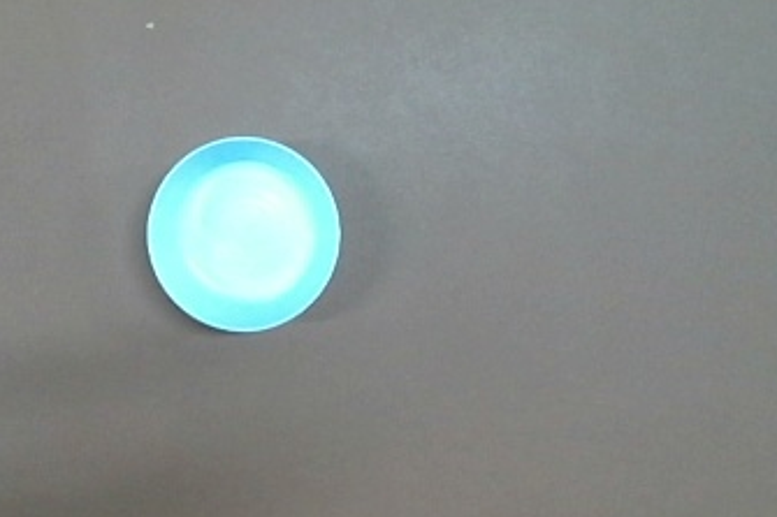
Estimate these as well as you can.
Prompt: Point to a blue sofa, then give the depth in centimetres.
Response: no blue sofa visible

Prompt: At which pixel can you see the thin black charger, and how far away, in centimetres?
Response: no thin black charger in this image

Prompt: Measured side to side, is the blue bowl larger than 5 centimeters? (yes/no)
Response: yes

